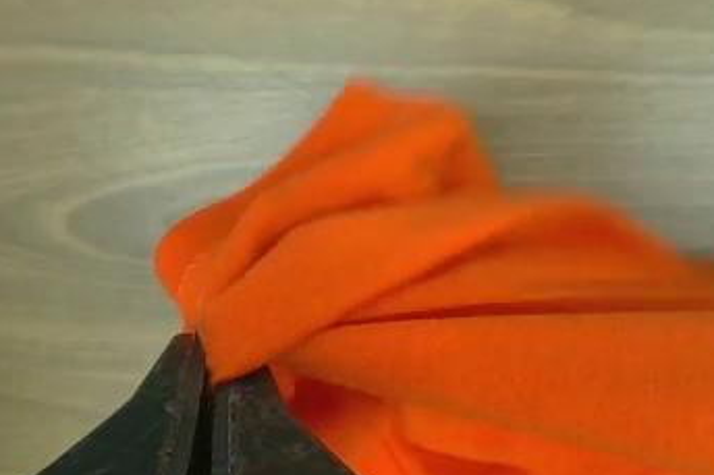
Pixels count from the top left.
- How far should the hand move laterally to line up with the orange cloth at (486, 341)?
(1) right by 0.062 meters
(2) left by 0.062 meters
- (1) right by 0.062 meters
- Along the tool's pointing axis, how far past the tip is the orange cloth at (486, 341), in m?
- 0.026 meters.
